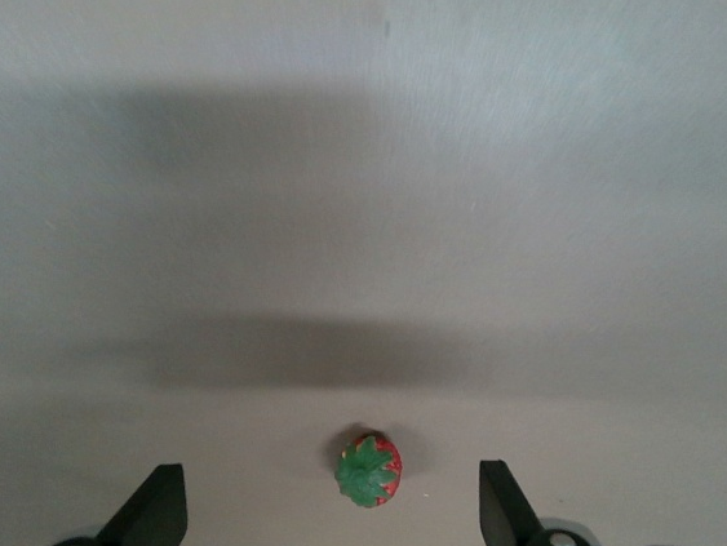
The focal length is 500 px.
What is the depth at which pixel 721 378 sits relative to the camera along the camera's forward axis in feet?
0.74

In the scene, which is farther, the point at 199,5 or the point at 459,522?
the point at 459,522

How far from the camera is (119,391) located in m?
0.23

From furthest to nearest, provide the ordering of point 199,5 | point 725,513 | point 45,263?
point 725,513
point 45,263
point 199,5

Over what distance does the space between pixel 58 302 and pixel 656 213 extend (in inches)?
10.01

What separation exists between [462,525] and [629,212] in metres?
0.17

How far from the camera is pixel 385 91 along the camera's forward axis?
0.615ft

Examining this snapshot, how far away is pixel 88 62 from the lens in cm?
18.5

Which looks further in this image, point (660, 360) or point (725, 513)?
point (725, 513)

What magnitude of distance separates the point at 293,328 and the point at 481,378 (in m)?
0.09

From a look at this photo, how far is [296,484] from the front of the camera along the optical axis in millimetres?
246

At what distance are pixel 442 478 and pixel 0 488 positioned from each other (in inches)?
8.74

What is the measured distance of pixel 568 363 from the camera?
223mm

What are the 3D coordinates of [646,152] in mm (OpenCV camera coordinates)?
(110, -47, 193)

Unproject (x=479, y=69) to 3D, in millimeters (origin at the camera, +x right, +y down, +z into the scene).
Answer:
(43, -75, 185)

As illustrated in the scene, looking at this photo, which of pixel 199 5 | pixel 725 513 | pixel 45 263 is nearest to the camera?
pixel 199 5

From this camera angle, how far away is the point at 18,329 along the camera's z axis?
22.0cm

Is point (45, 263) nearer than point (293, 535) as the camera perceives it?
Yes

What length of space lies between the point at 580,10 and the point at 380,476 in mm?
201

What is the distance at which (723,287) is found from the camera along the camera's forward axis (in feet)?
0.69

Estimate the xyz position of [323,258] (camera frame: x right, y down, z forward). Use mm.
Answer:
(-17, -6, 208)

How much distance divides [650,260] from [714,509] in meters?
0.15

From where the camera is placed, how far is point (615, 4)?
178 millimetres
